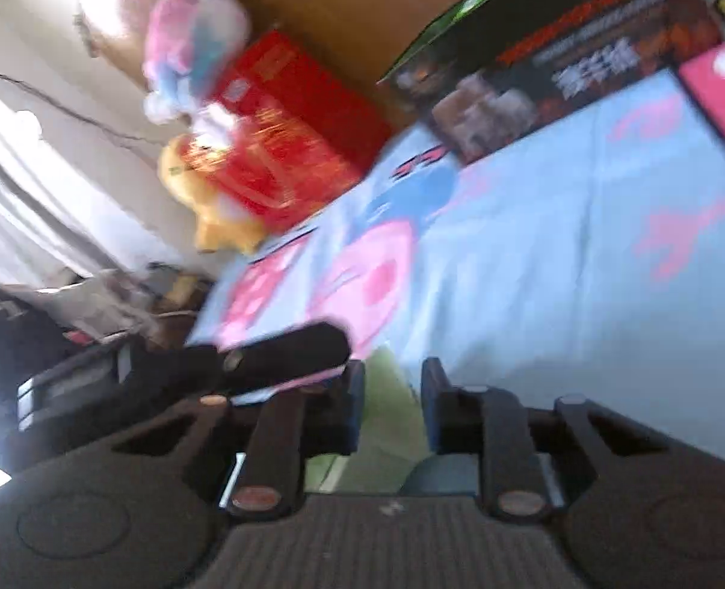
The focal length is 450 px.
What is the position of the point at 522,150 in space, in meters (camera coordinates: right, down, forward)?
(0.093, -0.083, 0.239)

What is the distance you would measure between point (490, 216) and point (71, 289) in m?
0.90

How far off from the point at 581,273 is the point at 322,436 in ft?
0.37

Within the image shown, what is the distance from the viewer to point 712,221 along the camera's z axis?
11.1 centimetres

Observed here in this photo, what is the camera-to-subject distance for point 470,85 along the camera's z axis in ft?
0.78

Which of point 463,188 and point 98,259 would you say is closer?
point 463,188

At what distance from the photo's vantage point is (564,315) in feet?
0.49

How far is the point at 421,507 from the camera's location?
0.06m

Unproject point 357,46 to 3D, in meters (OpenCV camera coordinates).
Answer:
(-0.009, -0.279, 0.451)

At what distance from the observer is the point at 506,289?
182 millimetres

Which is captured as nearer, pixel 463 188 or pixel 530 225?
pixel 530 225

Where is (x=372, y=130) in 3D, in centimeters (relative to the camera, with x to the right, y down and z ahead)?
(1.1, -19.1, 49.9)

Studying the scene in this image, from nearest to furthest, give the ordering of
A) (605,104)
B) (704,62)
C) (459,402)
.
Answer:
(459,402)
(704,62)
(605,104)

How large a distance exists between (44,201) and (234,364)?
1.13 metres

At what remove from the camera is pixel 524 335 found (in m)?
0.16

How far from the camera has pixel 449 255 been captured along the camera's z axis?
0.23 meters

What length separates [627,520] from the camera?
0.05 m

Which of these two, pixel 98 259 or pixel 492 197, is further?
pixel 98 259

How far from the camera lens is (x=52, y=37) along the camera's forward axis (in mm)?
607

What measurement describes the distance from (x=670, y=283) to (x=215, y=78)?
0.46m

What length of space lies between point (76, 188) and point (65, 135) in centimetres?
12.3

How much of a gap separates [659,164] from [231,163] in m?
0.49

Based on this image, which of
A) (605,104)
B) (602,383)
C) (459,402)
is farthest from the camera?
(605,104)
